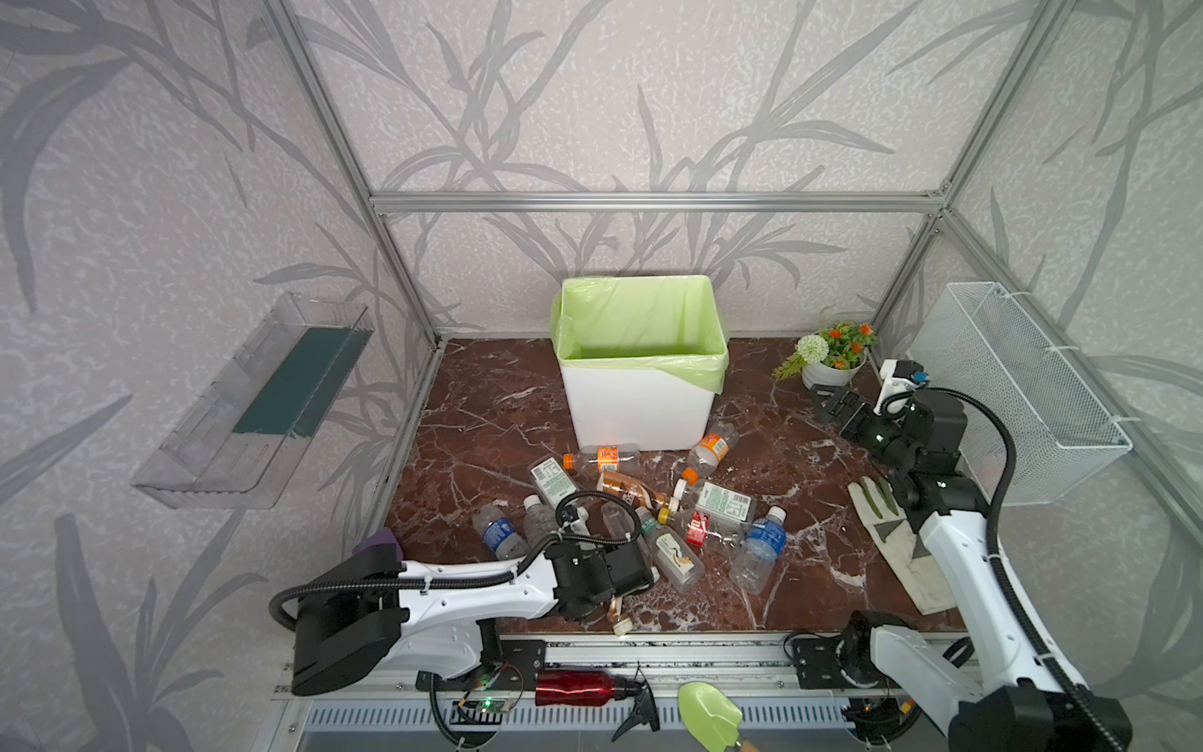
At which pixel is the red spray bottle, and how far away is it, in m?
(563, 687), 0.685 m
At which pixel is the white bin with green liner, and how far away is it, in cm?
(643, 360), 76.6 cm
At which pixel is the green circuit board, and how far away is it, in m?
(498, 704), 0.716 m
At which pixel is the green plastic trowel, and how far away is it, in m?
(698, 702), 0.715 m
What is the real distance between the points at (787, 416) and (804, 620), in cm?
43.9
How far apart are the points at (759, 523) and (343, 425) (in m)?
0.828
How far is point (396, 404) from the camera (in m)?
1.121
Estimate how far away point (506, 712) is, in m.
0.710
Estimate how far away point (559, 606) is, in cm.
55.7
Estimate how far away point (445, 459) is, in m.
1.002
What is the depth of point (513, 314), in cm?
123.1
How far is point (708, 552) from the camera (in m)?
0.876
